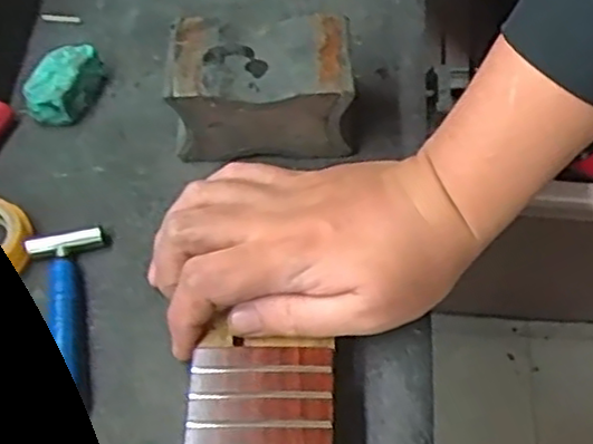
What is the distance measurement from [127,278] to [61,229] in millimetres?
49

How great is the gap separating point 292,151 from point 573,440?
2.882 ft

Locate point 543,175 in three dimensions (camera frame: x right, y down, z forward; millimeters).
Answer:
(118, -22, 357)

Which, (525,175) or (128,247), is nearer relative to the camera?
(525,175)

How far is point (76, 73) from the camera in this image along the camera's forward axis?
1.583 ft

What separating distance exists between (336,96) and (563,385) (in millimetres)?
917

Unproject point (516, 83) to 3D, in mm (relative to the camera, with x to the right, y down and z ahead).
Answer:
(100, -63, 342)

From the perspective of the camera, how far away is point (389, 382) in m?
0.375

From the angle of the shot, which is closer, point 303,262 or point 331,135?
point 303,262

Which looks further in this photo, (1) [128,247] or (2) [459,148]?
(1) [128,247]

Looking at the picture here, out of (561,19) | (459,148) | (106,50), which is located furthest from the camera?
(106,50)

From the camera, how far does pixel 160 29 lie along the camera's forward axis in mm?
529

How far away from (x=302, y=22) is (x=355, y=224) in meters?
0.143

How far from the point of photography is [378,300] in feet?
1.157

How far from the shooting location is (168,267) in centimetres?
38.0

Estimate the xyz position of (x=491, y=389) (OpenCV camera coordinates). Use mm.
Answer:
(305, 263, 1173)

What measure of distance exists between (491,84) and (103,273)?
0.230m

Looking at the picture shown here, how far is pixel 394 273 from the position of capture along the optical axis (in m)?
0.355

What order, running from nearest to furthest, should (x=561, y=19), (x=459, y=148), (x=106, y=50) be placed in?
1. (x=561, y=19)
2. (x=459, y=148)
3. (x=106, y=50)

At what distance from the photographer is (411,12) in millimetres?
527

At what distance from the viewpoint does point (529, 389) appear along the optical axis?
3.847 ft

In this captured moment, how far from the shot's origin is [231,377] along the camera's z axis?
350mm

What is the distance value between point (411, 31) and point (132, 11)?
0.198m
